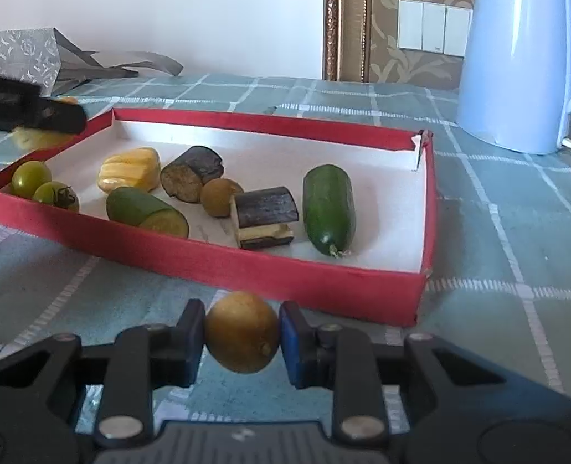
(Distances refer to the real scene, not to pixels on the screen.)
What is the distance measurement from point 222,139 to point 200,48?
0.53 m

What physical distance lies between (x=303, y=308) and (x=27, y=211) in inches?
7.57

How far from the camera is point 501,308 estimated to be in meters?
0.21

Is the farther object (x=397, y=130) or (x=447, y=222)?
(x=397, y=130)

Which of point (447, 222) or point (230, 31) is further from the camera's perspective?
point (230, 31)

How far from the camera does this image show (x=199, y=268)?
21.5 centimetres

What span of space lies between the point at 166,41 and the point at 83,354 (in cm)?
85.7

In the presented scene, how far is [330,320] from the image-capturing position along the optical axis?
20.5cm

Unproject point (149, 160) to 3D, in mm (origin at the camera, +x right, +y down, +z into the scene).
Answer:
(-104, -54, 301)

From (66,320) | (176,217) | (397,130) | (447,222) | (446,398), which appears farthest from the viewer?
(397,130)

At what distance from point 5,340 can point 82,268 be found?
0.231 ft

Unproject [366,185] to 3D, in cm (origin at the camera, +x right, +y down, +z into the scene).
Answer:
(6.4, -3.6, 31.9)

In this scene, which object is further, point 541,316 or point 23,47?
point 23,47

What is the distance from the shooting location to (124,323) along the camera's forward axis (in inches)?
7.79

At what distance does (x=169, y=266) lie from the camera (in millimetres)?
223

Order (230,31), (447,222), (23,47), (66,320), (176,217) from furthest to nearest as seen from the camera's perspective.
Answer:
(230,31) → (23,47) → (447,222) → (176,217) → (66,320)

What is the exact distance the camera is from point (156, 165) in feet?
1.00

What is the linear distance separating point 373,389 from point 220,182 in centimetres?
22.1

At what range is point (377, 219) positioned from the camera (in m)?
0.28

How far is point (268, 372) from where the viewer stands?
0.18 m

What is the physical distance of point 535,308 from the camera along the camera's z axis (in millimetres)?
210

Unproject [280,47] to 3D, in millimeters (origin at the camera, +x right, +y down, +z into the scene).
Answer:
(-4, -369, 773)

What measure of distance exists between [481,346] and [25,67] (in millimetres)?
709
